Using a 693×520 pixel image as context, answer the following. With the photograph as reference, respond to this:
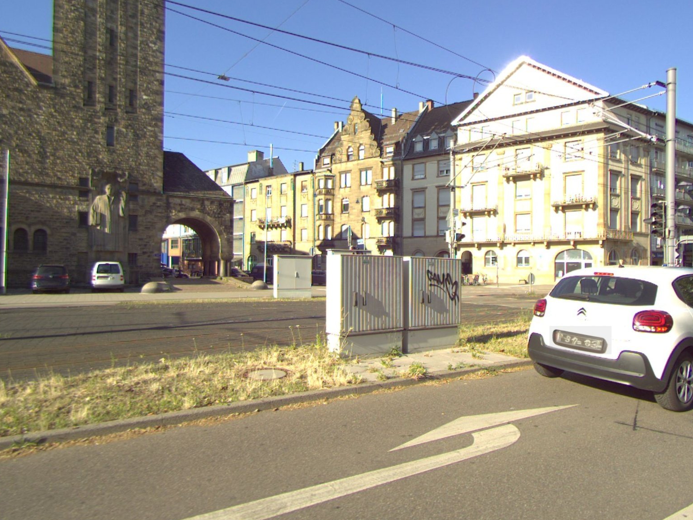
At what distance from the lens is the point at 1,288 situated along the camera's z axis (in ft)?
81.0

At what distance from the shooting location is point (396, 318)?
6597 millimetres

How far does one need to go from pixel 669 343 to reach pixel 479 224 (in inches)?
1930

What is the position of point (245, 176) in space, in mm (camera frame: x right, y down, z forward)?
(-17185, -13716, 75883)

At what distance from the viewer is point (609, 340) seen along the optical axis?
15.3 feet

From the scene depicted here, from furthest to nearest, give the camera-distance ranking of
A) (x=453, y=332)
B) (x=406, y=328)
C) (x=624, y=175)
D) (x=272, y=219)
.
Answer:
1. (x=272, y=219)
2. (x=624, y=175)
3. (x=453, y=332)
4. (x=406, y=328)

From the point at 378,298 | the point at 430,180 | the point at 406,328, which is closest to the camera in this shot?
the point at 378,298

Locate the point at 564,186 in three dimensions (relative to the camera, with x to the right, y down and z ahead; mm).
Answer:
(23029, -7509, 46258)

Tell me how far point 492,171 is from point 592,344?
49034 mm

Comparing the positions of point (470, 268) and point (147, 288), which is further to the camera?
point (470, 268)

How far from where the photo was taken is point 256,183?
73.4m

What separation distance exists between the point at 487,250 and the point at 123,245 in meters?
41.1

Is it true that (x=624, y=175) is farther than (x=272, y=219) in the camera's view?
No

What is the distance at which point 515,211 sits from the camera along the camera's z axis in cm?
4916

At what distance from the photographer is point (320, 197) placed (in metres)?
64.4

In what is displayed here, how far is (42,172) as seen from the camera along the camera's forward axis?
3024 cm

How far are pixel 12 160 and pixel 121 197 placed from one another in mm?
6549

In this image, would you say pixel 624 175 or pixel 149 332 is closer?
pixel 149 332

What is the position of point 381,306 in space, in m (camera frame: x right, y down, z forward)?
(0.52, 0.66, 6.49)

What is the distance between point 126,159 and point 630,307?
3479cm

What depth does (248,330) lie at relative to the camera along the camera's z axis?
8975mm

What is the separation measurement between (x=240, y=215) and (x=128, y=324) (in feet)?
222

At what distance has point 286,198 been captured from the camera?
226 feet
